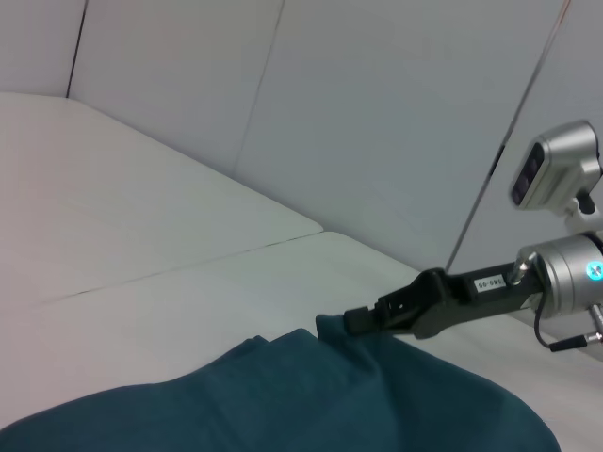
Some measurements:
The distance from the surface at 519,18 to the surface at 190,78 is 529 mm.
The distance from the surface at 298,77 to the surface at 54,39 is 467 mm.
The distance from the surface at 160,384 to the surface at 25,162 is 445 mm.
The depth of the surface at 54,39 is 1033 mm.
